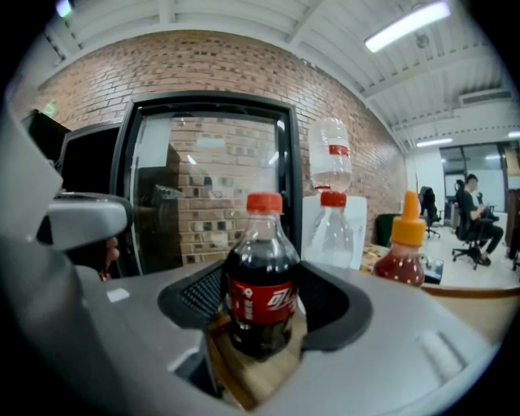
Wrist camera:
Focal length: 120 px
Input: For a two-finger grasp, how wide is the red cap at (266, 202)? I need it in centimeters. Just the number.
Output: 1.5
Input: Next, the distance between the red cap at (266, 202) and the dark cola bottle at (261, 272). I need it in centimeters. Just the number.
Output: 4.7
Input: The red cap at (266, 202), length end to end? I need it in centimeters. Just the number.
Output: 2.6
